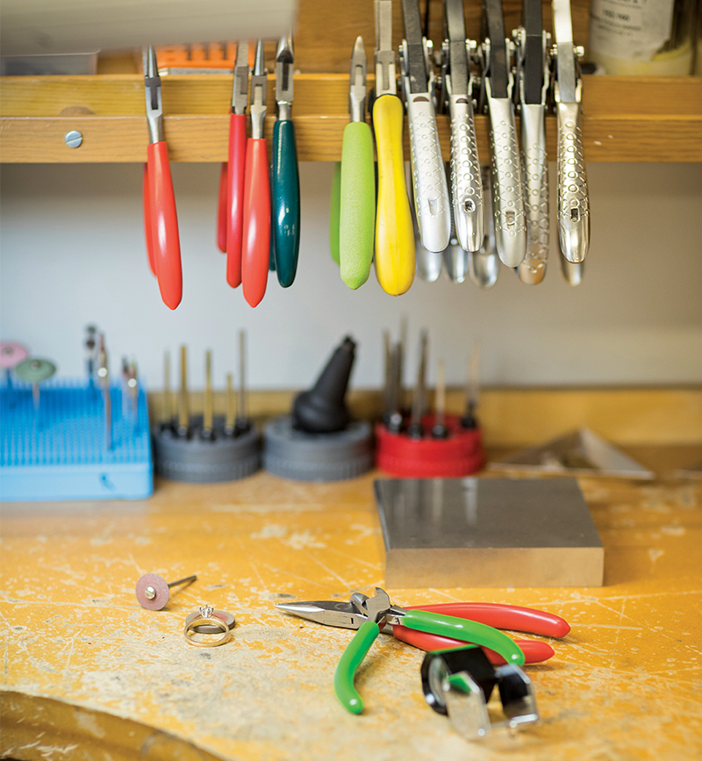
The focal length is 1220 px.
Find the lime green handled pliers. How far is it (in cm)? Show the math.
Position in the image: (354, 183)
Opposite edges: (353, 288), (360, 37)
Apparent size = sqrt((360 - 353)^2 + (288 - 37)^2) = 251 px
Actual size ≈ 11.8 cm
Depth = focal length * actual size / apparent size = 1220 * 11.8 / 251 = 57.4 cm
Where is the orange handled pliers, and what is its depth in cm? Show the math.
Position in the image: (160, 194)
Opposite edges: (149, 46), (170, 308)
Apparent size = sqrt((170 - 149)^2 + (308 - 46)^2) = 263 px
Actual size ≈ 12.7 cm
Depth = focal length * actual size / apparent size = 1220 * 12.7 / 263 = 58.9 cm
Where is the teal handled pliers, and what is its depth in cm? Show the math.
Position in the image: (284, 172)
Opposite edges: (284, 37), (286, 286)
Apparent size = sqrt((286 - 284)^2 + (286 - 37)^2) = 249 px
Actual size ≈ 12.0 cm
Depth = focal length * actual size / apparent size = 1220 * 12.0 / 249 = 58.8 cm
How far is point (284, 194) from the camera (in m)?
0.584
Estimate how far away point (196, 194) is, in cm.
77.9
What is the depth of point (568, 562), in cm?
61.4
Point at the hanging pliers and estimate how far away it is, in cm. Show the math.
Position in the image: (257, 192)
Opposite edges: (254, 305), (260, 39)
Apparent size = sqrt((260 - 254)^2 + (305 - 39)^2) = 266 px
Actual size ≈ 12.7 cm
Depth = focal length * actual size / apparent size = 1220 * 12.7 / 266 = 58.2 cm
